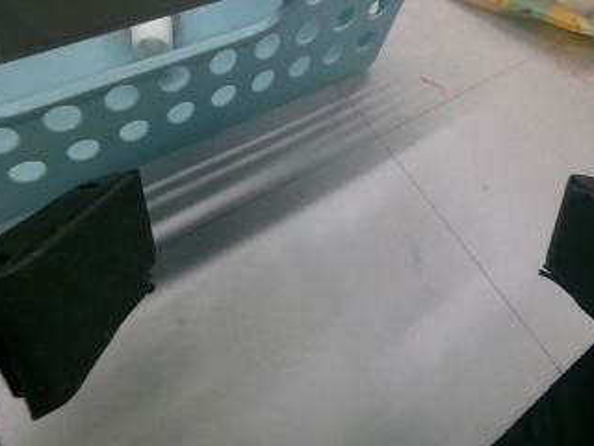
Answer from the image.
**What's the camera's distance to the spot at (396, 411)? Roughly is fine. Tell me briefly.**
Approximately 12cm.

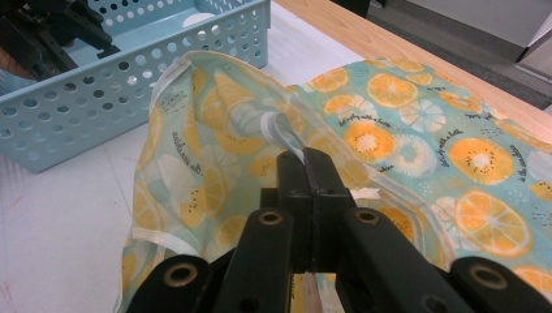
**What's the camera's distance to the spot at (479, 118)? Roughly is fine. Tell me briefly.**
Approximately 27cm.

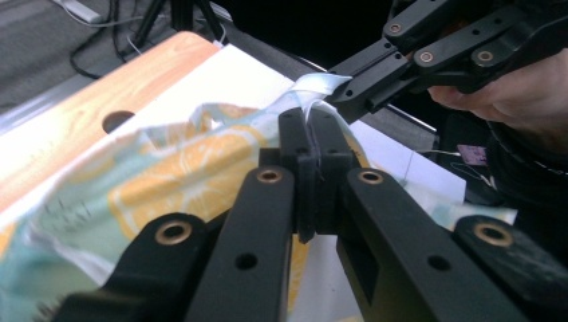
**What's the camera's distance to the spot at (496, 95)? Roughly is fine. Tell me briefly.**
Approximately 16cm.

